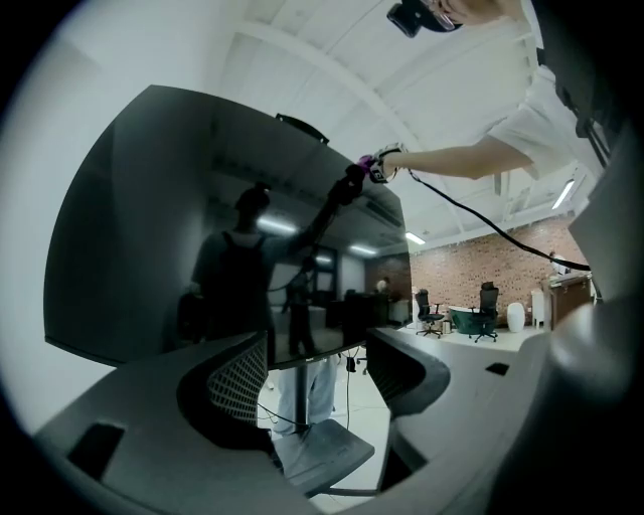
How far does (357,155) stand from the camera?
179.1 cm

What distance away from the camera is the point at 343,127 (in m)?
1.43

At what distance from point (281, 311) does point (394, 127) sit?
6.910ft

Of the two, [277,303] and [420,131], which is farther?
[420,131]

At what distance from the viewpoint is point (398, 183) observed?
219.1 centimetres

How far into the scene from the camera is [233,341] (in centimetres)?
6.6

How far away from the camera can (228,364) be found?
51mm

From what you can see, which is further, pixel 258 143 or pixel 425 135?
pixel 425 135

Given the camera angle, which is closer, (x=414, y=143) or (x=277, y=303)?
(x=277, y=303)

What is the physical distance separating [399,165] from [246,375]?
24.08 inches

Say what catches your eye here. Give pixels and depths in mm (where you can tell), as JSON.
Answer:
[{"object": "TV screen", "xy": [200, 232]}, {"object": "cloth", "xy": [363, 162], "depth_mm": 562}]

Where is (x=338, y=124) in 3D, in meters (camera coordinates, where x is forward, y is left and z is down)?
(1.402, -0.184, -1.504)

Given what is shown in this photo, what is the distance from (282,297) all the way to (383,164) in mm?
551

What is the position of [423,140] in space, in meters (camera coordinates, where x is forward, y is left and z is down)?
(1.420, -1.259, -1.457)

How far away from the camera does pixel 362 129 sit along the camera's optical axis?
1428 mm

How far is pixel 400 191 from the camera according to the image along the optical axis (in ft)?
7.73

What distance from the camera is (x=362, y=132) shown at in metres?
1.47

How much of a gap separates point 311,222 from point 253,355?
1.128 feet
